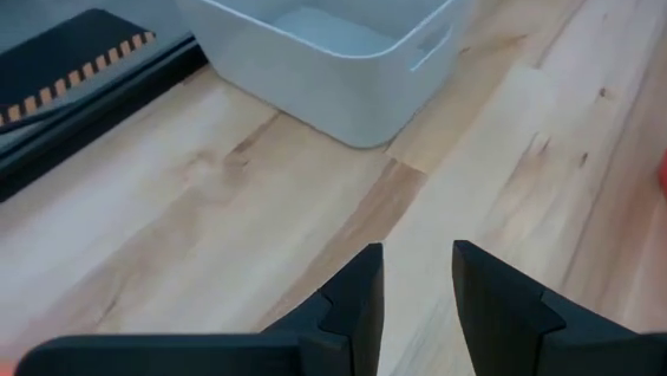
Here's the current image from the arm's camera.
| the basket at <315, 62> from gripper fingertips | 6.0 in. |
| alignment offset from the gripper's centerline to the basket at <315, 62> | Left: 1.9 in, up: 2.0 in. |
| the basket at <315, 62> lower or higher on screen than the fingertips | Higher. |
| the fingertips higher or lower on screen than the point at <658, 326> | Higher. |
